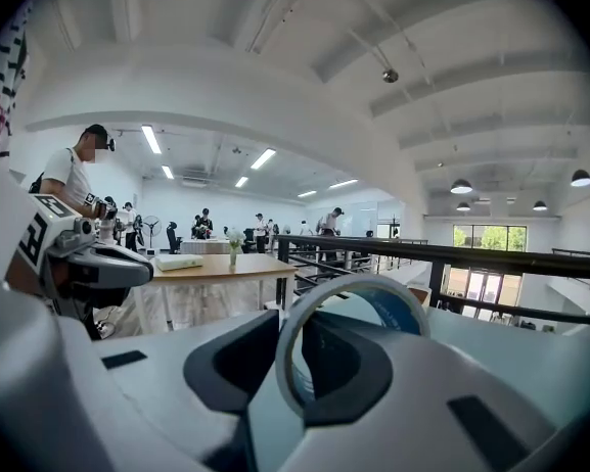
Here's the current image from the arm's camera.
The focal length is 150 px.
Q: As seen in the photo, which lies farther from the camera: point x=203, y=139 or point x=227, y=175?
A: Point x=227, y=175
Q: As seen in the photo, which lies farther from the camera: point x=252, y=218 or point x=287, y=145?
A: Point x=252, y=218
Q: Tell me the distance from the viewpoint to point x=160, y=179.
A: ~4.49 m
